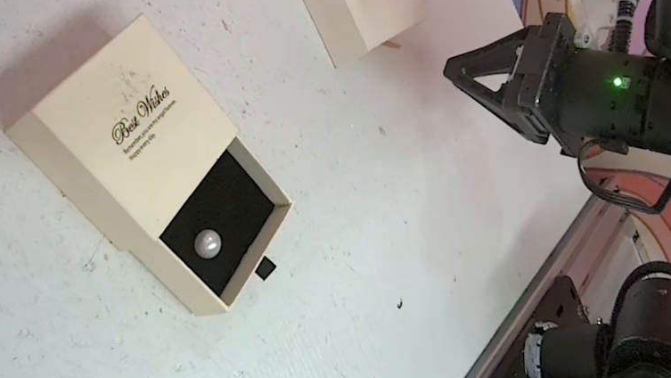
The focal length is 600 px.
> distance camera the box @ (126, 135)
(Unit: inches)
11.3
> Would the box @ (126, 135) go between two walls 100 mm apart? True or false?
True.
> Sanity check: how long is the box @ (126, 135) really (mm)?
132
